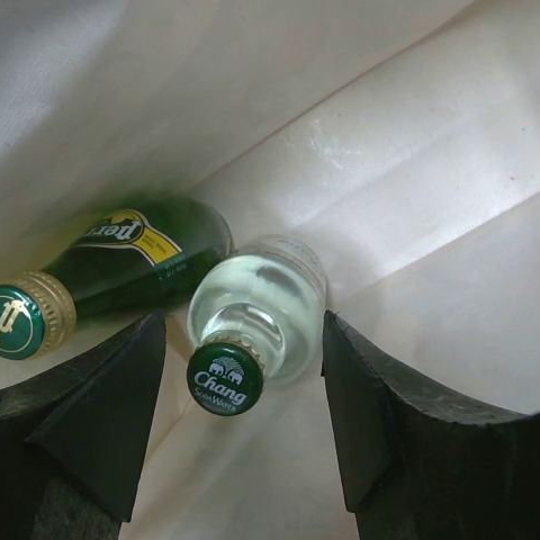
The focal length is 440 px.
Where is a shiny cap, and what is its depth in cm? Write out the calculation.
Location: (25, 315)
Endpoints: (8, 279), (42, 353)
Apparent size = √((42 - 8)² + (353 - 279)²) = 81 px
Actual size ≈ 2.6 cm
Distance = focal length · actual size / apparent size = 440 · 2.6 / 81 = 14.1 cm
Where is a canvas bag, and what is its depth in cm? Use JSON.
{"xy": [420, 137], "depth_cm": 27.7}
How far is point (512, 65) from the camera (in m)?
0.260
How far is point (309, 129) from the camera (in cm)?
28.7
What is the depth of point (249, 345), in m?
0.155
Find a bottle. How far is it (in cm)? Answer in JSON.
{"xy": [254, 323], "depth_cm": 17.1}
